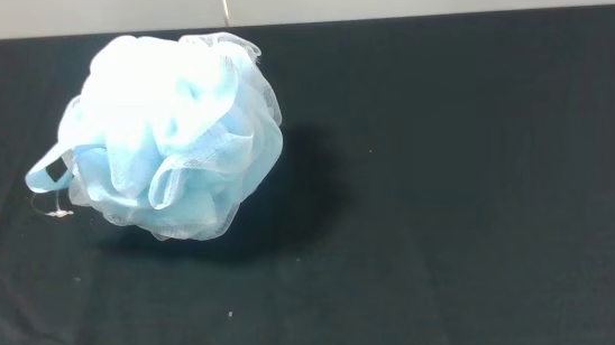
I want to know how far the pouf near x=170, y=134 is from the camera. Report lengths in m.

approximately 0.410 m

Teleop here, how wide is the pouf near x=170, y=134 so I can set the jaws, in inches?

approximately 5.0 in

